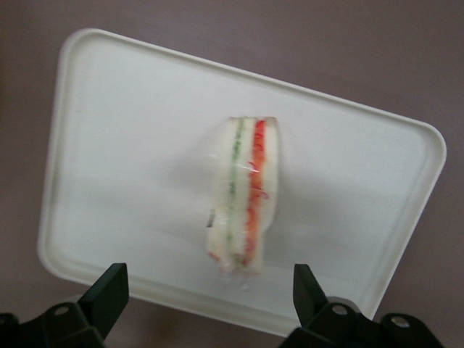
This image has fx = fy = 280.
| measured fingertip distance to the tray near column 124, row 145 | 182 millimeters. |
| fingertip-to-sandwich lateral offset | 21 millimeters right. |
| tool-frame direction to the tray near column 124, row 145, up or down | Up. |
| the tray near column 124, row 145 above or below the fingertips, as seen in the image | Above. |
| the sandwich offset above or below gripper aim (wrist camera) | 20 millimeters up. |
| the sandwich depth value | 254 millimeters. |
